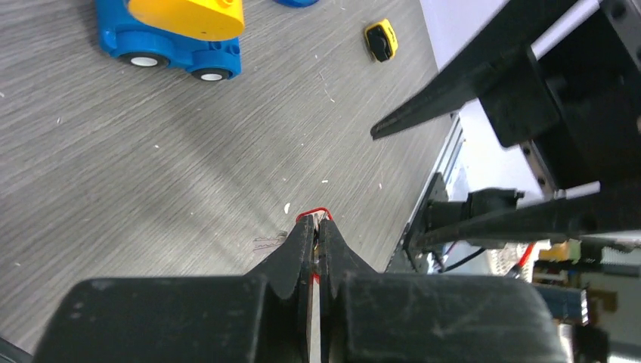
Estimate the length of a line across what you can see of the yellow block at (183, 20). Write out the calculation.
Actual size ≈ 5.7 cm
Endpoints: (137, 20), (243, 20)
Size in the image = 243 - 137 = 106 px
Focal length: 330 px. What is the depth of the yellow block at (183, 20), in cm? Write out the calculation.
Distance from the camera = focal length × actual size / size in the image = 330 × 5.7 / 106 = 17.7 cm
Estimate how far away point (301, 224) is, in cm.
12.9
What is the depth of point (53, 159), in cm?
17.7
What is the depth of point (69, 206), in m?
0.182
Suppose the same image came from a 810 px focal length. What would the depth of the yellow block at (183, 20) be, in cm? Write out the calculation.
Distance from the camera = focal length × actual size / size in the image = 810 × 5.7 / 106 = 43.6 cm
